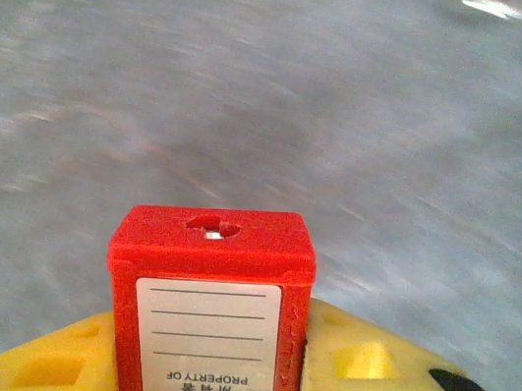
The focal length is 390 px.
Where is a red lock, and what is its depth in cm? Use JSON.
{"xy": [213, 283], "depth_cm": 7.0}
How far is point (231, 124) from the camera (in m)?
0.124
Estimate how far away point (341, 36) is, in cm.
11.4
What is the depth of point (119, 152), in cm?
13.1
